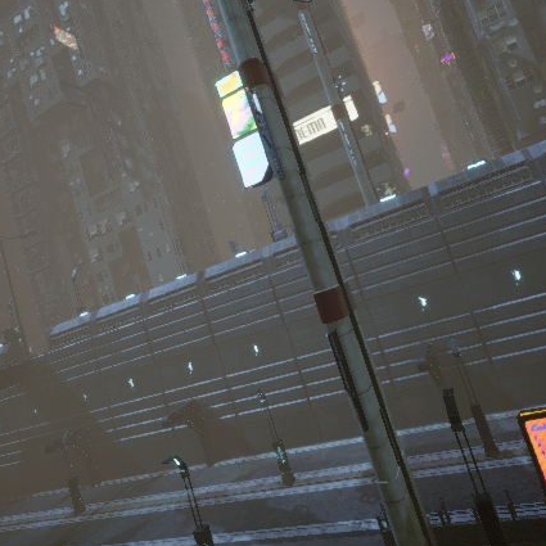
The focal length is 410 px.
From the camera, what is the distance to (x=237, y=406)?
104 feet

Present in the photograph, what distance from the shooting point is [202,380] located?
33200 mm

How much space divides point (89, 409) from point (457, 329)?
31.4 metres

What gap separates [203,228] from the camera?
5747 centimetres

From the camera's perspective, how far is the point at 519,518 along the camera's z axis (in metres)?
14.6

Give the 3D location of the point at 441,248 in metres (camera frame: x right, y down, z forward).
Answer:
(10.29, -1.56, 24.43)

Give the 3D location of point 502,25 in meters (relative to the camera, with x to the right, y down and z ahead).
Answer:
(18.63, -20.07, 30.36)

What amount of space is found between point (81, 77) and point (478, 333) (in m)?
52.6

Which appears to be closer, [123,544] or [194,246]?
[123,544]

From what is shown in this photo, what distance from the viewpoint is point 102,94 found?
174ft

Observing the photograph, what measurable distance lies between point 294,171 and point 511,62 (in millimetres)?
27780

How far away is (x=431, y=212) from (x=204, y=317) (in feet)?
59.2

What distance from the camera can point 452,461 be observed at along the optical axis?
20943 millimetres

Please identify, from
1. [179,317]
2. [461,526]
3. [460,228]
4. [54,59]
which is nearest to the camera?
[461,526]

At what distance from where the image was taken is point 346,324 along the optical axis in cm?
1442

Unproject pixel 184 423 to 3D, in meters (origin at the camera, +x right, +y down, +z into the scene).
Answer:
(-6.75, 11.46, 33.75)

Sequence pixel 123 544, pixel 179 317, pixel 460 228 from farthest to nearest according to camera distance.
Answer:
pixel 179 317
pixel 123 544
pixel 460 228

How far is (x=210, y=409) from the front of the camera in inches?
1284

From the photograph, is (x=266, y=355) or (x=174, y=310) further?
(x=174, y=310)

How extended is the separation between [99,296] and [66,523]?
2962cm

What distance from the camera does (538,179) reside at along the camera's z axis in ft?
72.6

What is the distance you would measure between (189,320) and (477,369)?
20.4m
